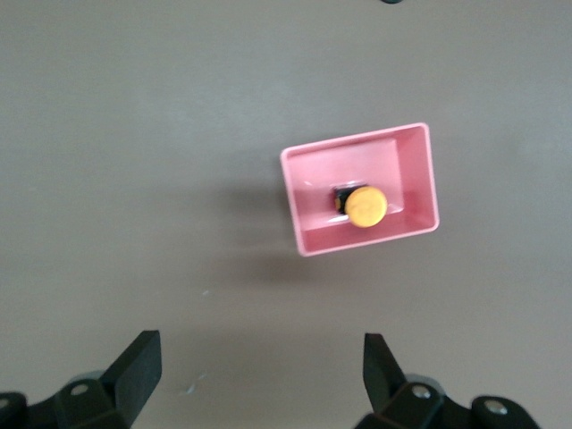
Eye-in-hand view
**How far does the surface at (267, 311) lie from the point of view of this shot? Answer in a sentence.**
Its depth is about 42.9cm.

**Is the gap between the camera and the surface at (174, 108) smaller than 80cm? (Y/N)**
Y

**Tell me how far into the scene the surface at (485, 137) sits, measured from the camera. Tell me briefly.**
Depth: 40.6cm.

